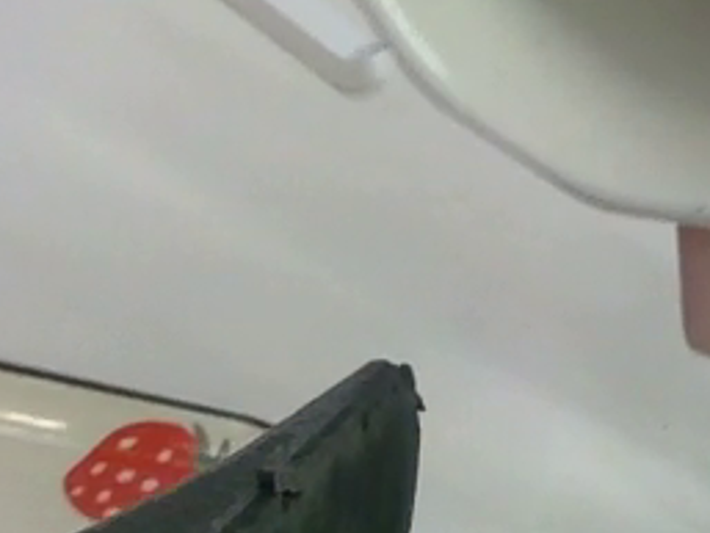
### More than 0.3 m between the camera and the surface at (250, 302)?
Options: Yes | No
Yes

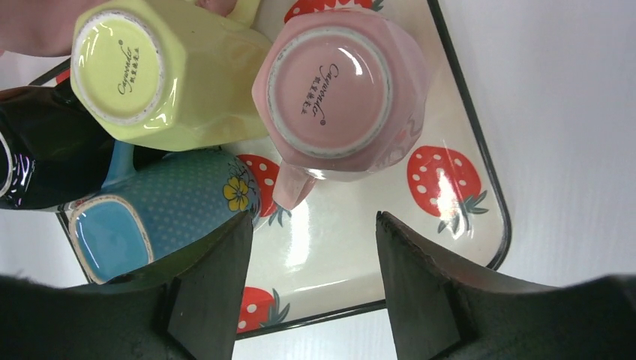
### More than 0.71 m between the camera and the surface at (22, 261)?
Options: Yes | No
No

